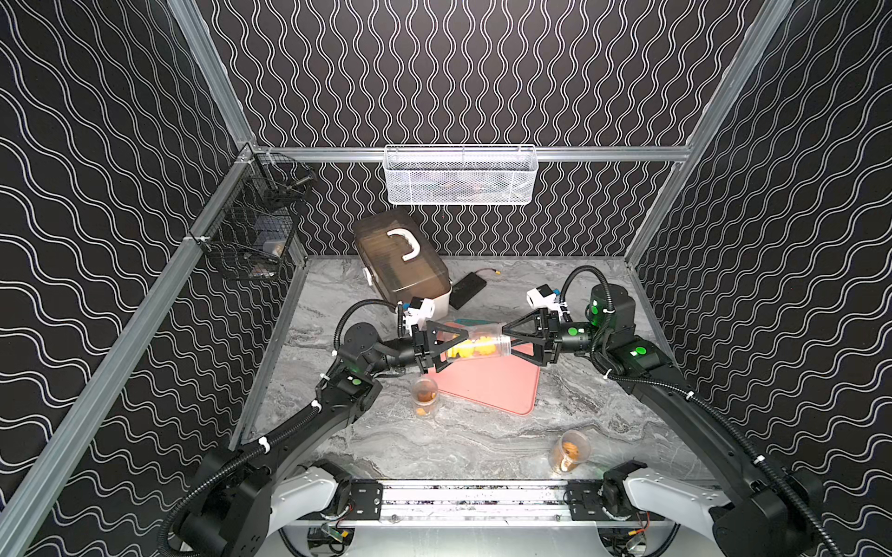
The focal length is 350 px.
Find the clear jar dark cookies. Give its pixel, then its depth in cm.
(424, 390), 92.6 cm
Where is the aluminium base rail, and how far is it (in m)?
(577, 501), 0.753 m
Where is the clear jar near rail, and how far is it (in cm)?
(571, 450), 77.3 cm
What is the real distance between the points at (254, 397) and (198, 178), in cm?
57.7
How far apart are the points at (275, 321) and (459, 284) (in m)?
0.603
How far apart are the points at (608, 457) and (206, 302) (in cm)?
100.1
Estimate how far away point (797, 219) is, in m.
0.656
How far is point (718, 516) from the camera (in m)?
0.454
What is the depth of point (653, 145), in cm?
95.2
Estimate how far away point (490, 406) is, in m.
0.893
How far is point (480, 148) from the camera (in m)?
0.964
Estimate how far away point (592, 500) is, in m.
0.753
